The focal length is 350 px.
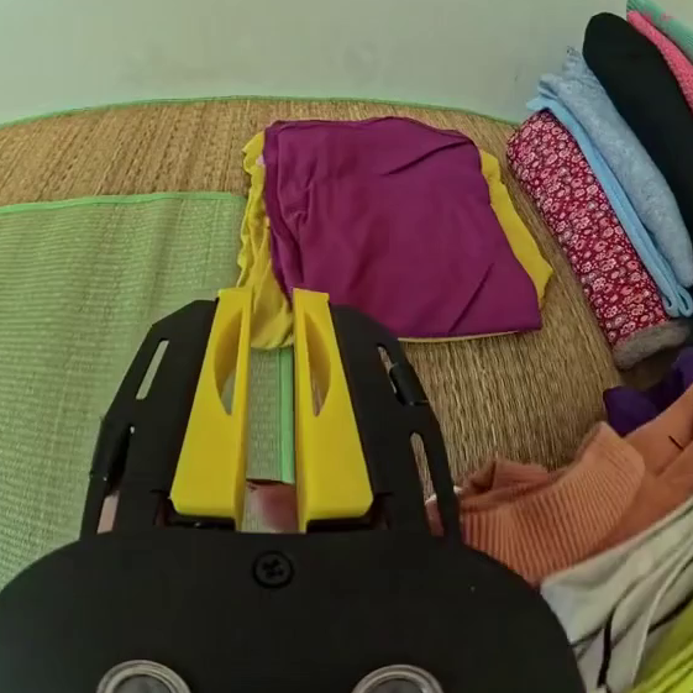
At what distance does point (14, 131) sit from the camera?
0.333 metres

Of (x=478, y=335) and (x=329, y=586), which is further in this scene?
(x=478, y=335)

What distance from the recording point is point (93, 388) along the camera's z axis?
23.5 centimetres

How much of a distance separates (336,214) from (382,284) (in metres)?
0.089

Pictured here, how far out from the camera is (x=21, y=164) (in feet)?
1.023

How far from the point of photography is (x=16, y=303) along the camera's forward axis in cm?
24.4

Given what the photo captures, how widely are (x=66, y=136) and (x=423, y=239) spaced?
0.543 meters

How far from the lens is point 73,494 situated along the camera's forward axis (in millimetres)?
200

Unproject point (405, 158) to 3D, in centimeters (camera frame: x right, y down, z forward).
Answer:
(8.1, -22.5, 38.7)

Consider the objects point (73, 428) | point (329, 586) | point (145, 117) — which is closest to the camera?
point (329, 586)

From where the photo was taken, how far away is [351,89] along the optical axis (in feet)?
1.557

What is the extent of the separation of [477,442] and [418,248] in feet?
0.620

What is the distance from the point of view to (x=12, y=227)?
10.77 inches

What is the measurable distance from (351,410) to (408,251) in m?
0.282

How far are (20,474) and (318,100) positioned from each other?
2.046 feet

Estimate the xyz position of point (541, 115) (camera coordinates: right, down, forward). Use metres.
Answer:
(0.293, -0.305, 0.386)

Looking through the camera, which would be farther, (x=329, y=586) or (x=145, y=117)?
(x=145, y=117)

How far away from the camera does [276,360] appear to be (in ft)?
0.910

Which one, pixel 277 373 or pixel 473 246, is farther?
pixel 473 246

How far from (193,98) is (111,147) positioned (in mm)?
170

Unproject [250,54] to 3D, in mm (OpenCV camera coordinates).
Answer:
(-126, -436, 389)

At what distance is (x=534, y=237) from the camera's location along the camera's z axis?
1.348 ft

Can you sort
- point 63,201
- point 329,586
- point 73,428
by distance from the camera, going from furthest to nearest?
point 63,201 → point 73,428 → point 329,586
